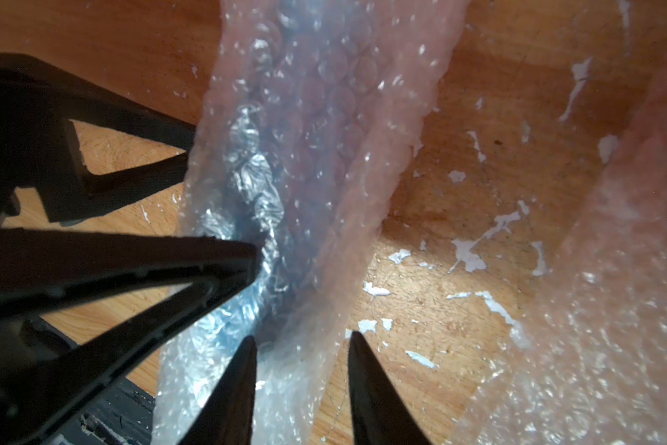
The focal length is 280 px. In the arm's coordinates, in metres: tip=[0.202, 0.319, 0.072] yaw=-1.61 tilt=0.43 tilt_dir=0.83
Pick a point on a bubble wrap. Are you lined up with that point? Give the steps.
Bubble wrap: pixel (610, 381)
Spot straight below the gripper: (342, 271)
Error right in the image ≈ 0.115 m
Error up in the image ≈ -0.027 m
Image right, in the arm's axes = (cos(yaw), sin(yaw)) = (cos(-1.61), sin(-1.61)) = (-0.039, -0.999)
Image up, in the arm's axes = (-sin(yaw), cos(yaw)) = (0.999, -0.039)
Move = error right × image right + error up × image up = 0.115 × (-0.039, -0.999) + (-0.027) × (0.999, -0.039) = (-0.031, -0.114) m
Goal = tip + move = (0.202, 0.319) + (-0.031, -0.114) = (0.171, 0.205) m
Length of the move = √((-0.031)² + (-0.114)²) = 0.118 m
Lined up (within 0.02 m)? 0.118 ≥ 0.02, so no
